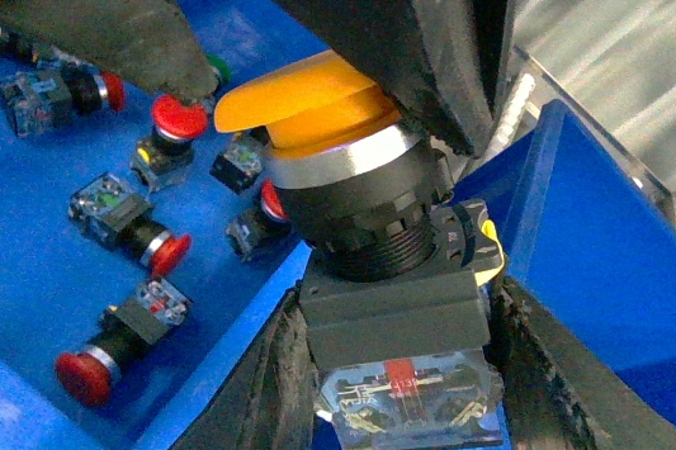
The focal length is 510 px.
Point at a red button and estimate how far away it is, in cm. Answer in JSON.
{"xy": [84, 377], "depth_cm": 25.5}
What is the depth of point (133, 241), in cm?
32.4
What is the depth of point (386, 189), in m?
0.076
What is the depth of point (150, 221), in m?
0.337
